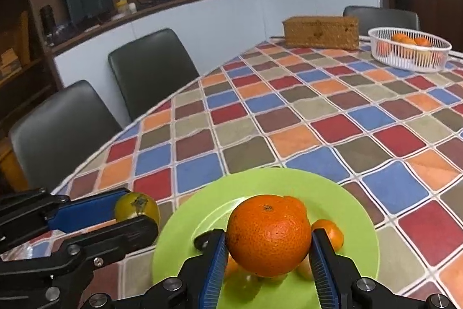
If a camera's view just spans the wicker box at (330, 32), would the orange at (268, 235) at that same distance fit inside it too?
yes
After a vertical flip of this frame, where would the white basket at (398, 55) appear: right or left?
right
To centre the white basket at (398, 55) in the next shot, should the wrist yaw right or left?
right
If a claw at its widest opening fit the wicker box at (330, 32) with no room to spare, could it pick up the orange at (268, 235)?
yes
